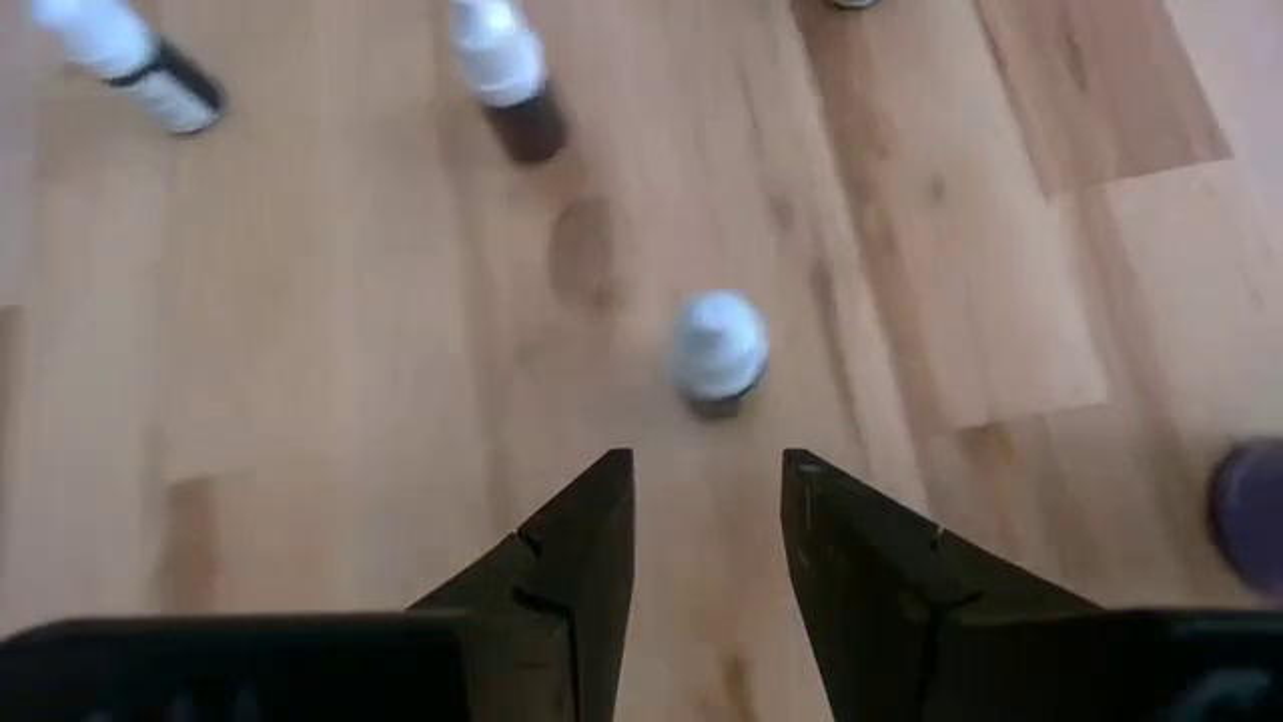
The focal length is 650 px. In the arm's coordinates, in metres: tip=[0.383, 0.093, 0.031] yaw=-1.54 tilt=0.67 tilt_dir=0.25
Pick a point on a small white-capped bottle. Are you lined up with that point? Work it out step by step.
Small white-capped bottle: at (718, 347)
Going straight down, the gripper lands at: (728, 493)
Offset right in the picture ≈ 0.002 m
Offset up in the picture ≈ 0.020 m
Picture right, in the arm's axes = (cos(yaw), sin(yaw)) = (cos(-1.54), sin(-1.54)) = (0.031, -1.000)
Picture up, in the arm's axes = (-sin(yaw), cos(yaw)) = (1.000, 0.031)
Move = offset right × picture right + offset up × picture up = 0.002 × (0.031, -1.000) + 0.020 × (1.000, 0.031) = (0.020, -0.001) m
Goal = tip + move = (0.383, 0.093) + (0.020, -0.001) = (0.403, 0.092) m
Length of the move = √(0.020² + (-0.001)²) = 0.02002 m
Lined up (within 0.02 m)? 0.02002 ≥ 0.02, so no
